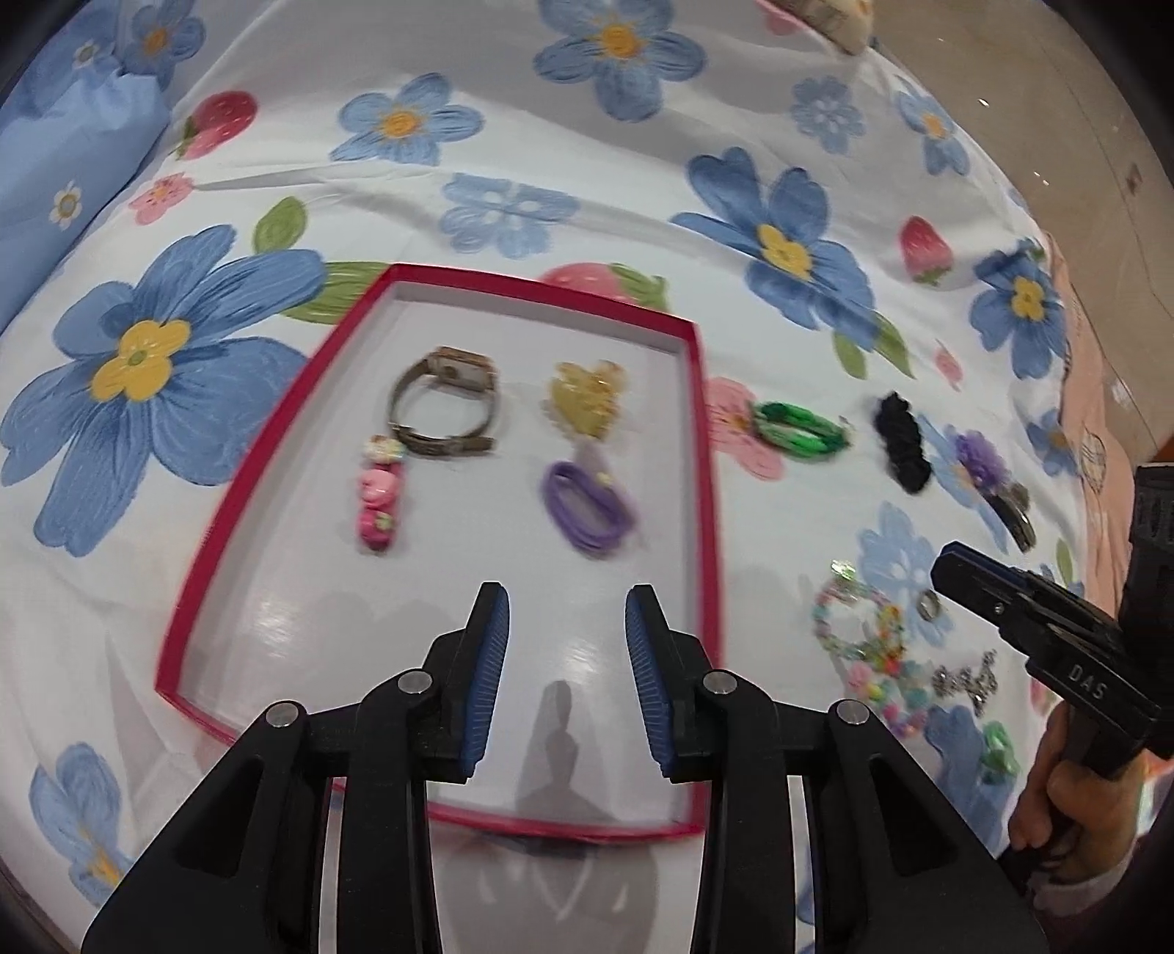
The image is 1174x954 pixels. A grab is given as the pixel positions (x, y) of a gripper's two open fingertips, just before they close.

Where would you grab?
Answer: [[530, 385], [630, 418]]

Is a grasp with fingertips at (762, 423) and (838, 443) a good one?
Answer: No

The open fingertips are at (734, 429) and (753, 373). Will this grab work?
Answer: No

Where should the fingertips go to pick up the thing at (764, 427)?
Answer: [[785, 392], [820, 479]]

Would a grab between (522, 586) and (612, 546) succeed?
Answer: No

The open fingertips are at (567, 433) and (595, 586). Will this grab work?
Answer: No

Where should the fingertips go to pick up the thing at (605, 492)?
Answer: [[542, 519], [626, 490]]

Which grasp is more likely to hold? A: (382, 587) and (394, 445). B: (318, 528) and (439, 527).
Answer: B

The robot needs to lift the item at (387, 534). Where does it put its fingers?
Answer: [[318, 524], [442, 510]]

